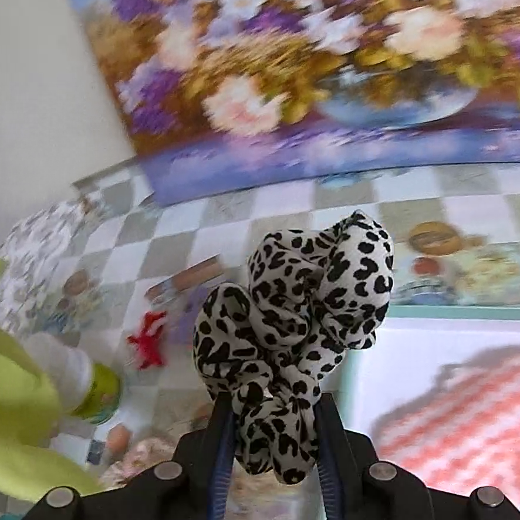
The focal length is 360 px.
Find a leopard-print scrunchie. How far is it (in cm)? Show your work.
Pixel: (268, 343)
Opposite edges: (209, 295), (342, 360)
Apparent span = sqrt((342 - 209)^2 + (360 - 295)^2) = 148 px
Physical span: about 5.0 cm
Distance from the camera = focal length * physical span / apparent span = 360 * 5.0 / 148 = 12.2 cm
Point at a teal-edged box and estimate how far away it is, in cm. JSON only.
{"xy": [421, 340], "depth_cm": 25.3}
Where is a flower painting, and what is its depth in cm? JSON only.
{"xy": [268, 39], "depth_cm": 28.2}
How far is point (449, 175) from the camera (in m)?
0.326
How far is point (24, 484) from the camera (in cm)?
12.6
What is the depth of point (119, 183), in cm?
49.2
